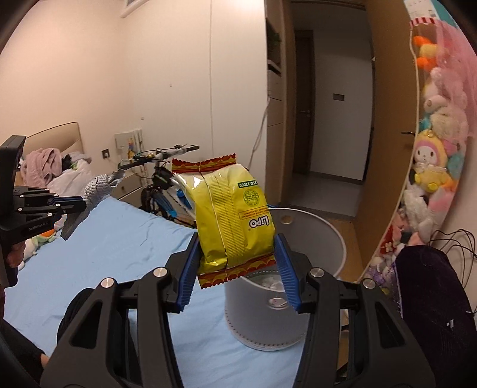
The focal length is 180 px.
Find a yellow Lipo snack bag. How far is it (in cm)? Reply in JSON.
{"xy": [235, 228], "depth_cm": 10.8}
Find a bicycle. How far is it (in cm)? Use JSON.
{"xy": [154, 202], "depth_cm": 132.8}
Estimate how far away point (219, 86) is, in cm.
108.7
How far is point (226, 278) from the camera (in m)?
0.107
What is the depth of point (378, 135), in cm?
111.0
